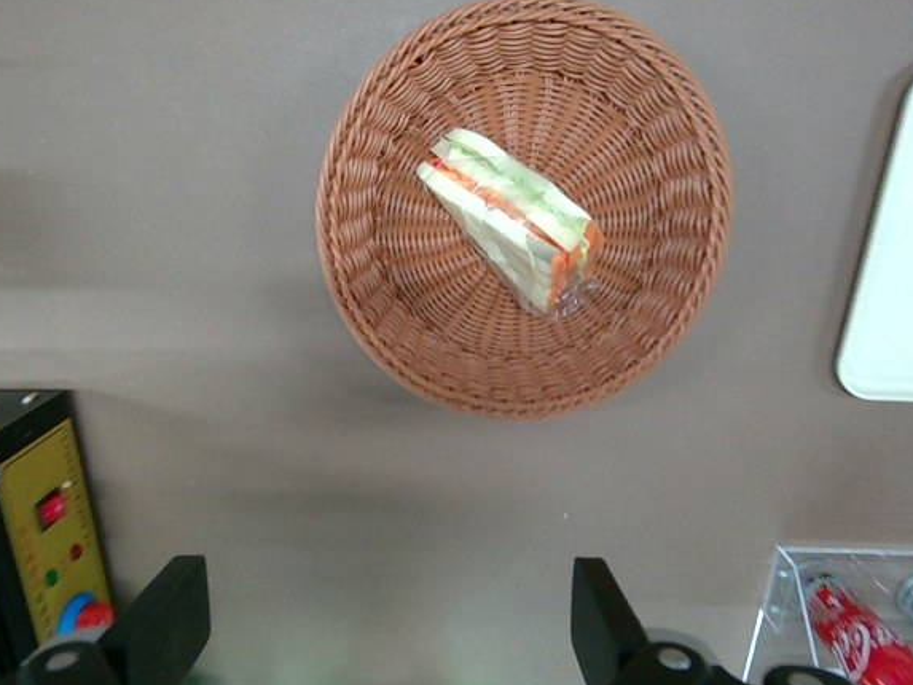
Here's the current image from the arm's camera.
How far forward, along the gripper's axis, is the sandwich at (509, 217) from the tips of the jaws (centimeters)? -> roughly 24.6 cm
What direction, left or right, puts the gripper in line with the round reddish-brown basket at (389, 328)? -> left
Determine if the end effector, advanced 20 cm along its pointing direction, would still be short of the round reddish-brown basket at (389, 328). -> yes
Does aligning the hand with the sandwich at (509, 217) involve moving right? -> yes
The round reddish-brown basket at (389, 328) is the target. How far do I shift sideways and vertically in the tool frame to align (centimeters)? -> 2.6 cm to the left / 2.9 cm up
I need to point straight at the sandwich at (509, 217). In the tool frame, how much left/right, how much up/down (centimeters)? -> 5.6 cm to the right / 10.8 cm up
